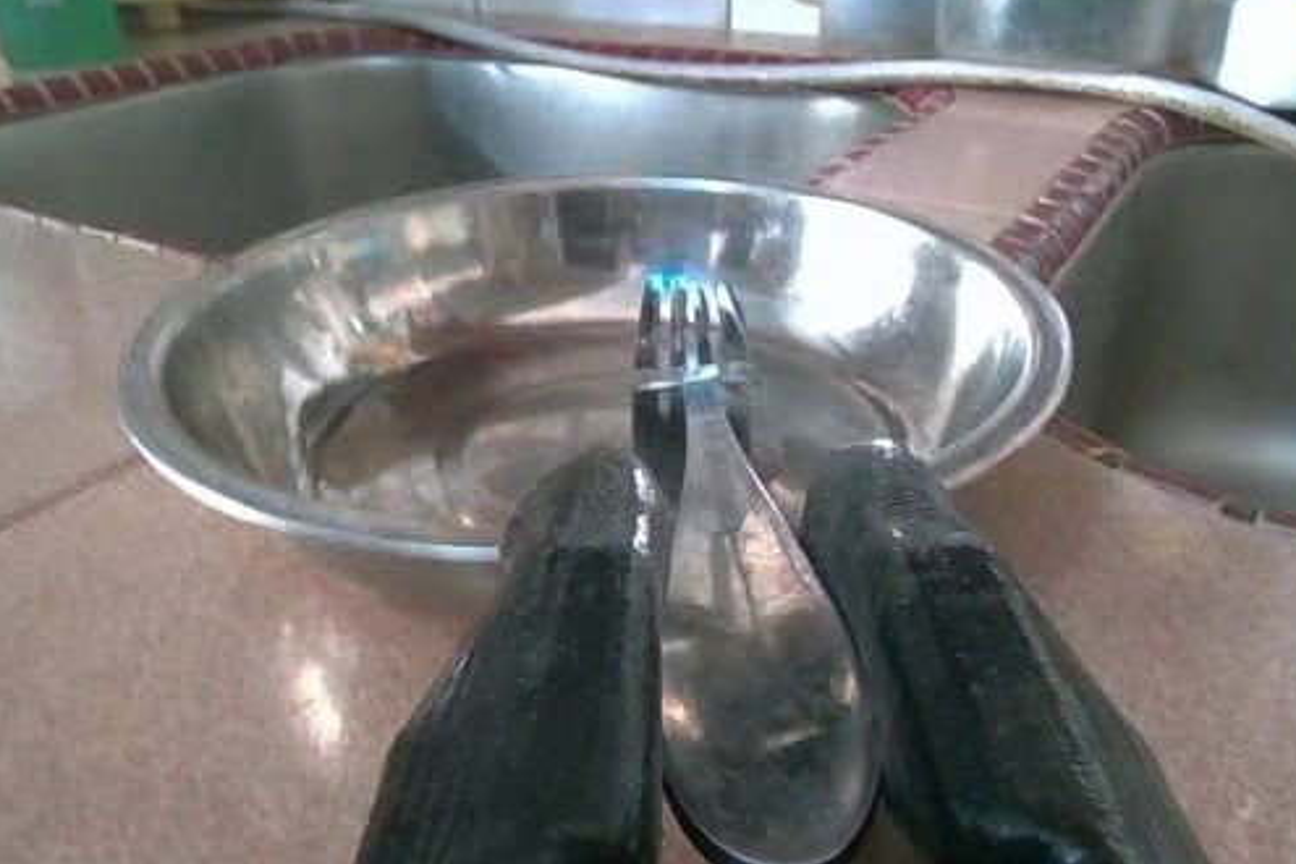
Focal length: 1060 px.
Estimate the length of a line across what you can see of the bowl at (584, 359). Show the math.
Real size ≈ 15.1 cm
Opposite edges: (128, 430), (1044, 288)
Size in pixels = √((1044 - 128)² + (430 - 288)²) = 927 px
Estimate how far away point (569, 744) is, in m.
0.062
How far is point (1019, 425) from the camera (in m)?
0.150
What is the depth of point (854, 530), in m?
0.087
